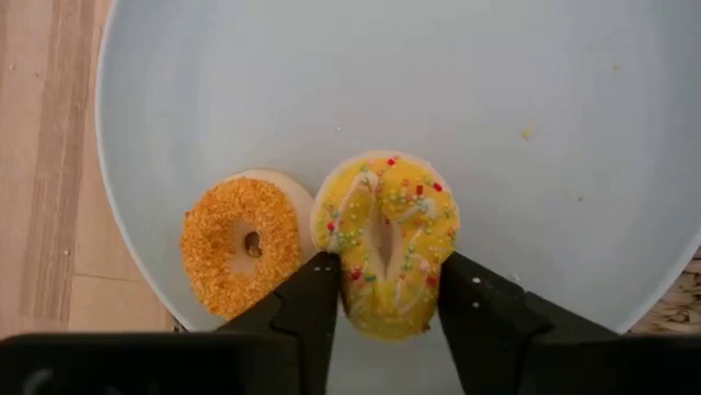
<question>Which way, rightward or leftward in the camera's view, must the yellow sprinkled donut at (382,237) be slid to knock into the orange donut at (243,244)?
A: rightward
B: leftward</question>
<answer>B</answer>
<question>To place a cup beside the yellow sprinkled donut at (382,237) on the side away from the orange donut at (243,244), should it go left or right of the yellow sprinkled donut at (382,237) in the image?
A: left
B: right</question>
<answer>B</answer>
